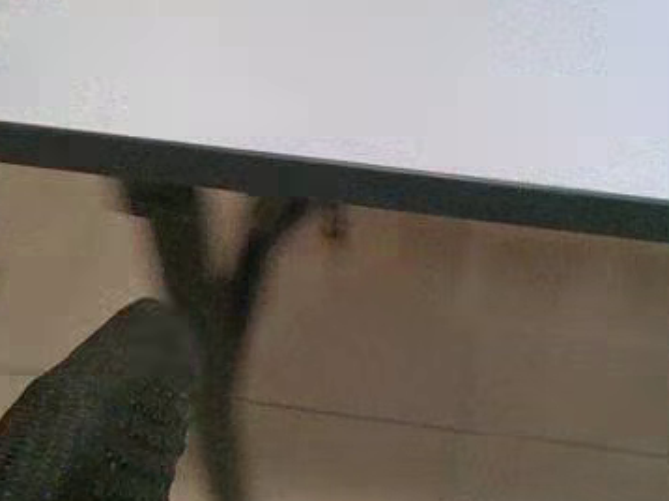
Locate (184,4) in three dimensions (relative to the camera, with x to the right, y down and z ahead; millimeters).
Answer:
(-53, -87, 273)

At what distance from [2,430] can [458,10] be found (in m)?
0.240

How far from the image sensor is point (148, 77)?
0.243 m

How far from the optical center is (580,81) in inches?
9.65

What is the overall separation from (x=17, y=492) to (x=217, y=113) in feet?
0.592

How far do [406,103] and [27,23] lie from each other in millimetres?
134

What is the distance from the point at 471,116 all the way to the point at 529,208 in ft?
0.119

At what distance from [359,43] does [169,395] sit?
0.628ft

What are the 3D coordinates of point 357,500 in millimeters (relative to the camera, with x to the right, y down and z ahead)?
(26, 291, 872)

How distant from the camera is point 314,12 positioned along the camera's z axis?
0.271 metres

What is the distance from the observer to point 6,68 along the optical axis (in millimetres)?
246

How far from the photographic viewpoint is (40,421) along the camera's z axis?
6.9 centimetres

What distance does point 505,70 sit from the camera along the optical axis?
0.815ft

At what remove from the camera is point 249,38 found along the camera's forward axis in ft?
0.849

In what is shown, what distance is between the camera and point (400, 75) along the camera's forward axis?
0.245 metres

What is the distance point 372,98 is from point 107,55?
88mm

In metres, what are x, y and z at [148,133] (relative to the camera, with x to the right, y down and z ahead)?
(-0.054, -0.034, 0.223)

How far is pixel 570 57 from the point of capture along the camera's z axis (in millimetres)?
254
